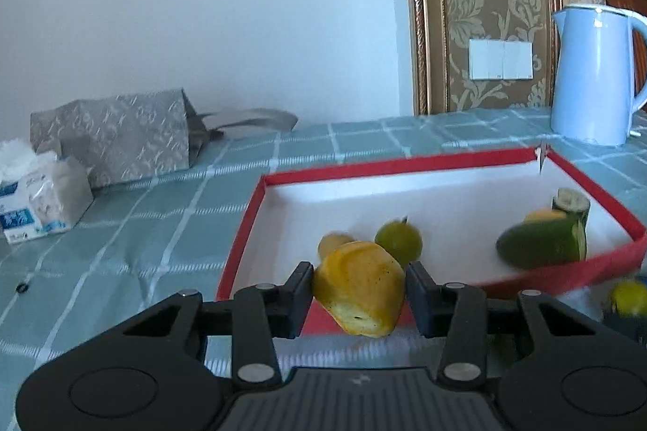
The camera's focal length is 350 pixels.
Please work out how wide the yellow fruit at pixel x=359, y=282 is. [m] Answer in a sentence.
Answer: To grasp the yellow fruit at pixel x=359, y=282, the gripper must open about 0.034 metres.
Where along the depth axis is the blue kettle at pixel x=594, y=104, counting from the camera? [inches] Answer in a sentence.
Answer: The distance from the camera to the blue kettle at pixel x=594, y=104 is 18.6 inches.
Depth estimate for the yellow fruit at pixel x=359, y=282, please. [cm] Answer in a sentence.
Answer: The estimated depth of the yellow fruit at pixel x=359, y=282 from the camera is 12.9 centimetres.
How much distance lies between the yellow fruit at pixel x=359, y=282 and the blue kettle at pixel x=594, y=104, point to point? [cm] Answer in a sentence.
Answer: Taking depth into account, the yellow fruit at pixel x=359, y=282 and the blue kettle at pixel x=594, y=104 are 54.0 centimetres apart.
